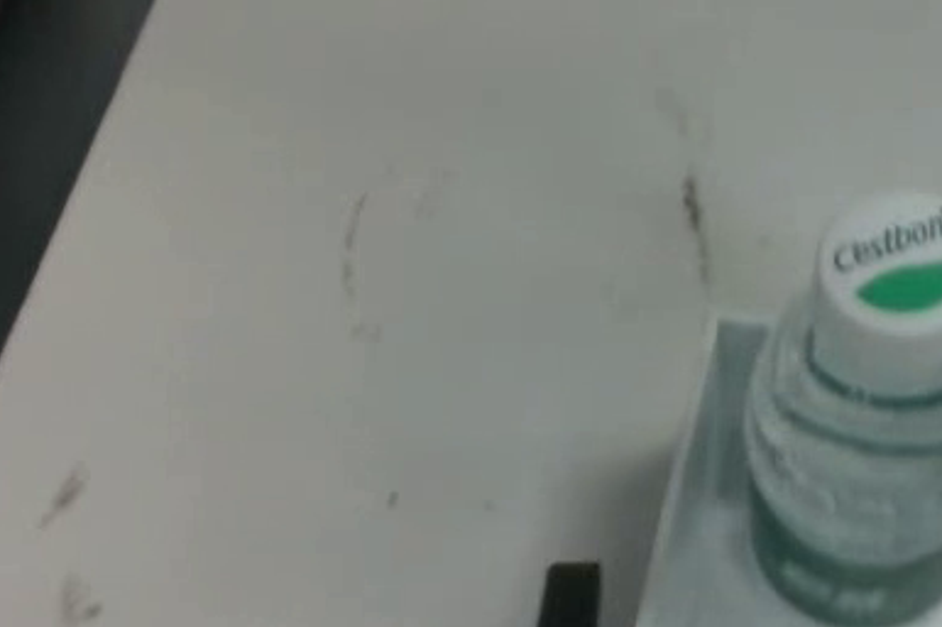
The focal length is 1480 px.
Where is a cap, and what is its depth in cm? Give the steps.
Position in the image: (904, 258)
Opposite edges: (885, 395), (912, 192)
Apparent size = sqrt((912 - 885)**2 + (395 - 192)**2) = 205 px
Actual size ~ 4.5 cm
Depth = focal length * actual size / apparent size = 1480 * 4.5 / 205 = 32.5 cm
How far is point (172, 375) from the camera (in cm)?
48.4
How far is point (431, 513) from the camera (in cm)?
45.6
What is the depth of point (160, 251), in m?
0.51
